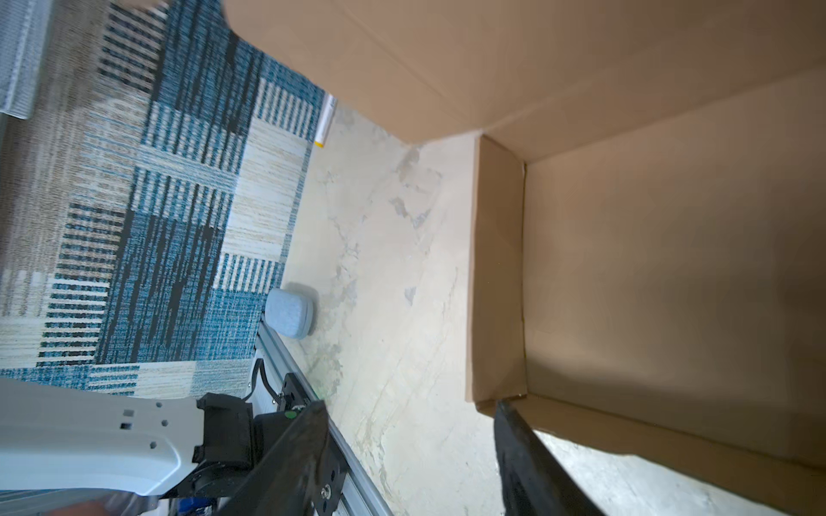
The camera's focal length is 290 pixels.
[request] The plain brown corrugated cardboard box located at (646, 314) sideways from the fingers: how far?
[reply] right 0.124 m
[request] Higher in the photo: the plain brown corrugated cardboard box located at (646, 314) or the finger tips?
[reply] the plain brown corrugated cardboard box located at (646, 314)
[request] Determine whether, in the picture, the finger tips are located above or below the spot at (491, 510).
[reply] above
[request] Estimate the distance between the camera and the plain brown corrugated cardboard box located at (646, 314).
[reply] 0.152 m
